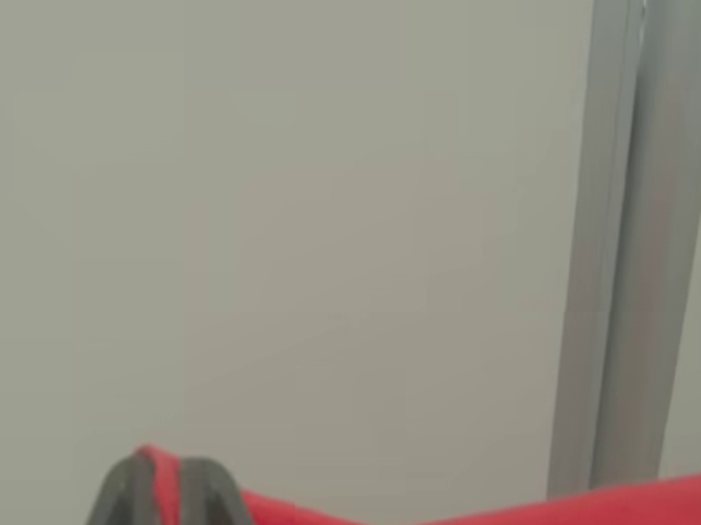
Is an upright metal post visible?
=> yes
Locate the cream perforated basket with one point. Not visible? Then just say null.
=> null
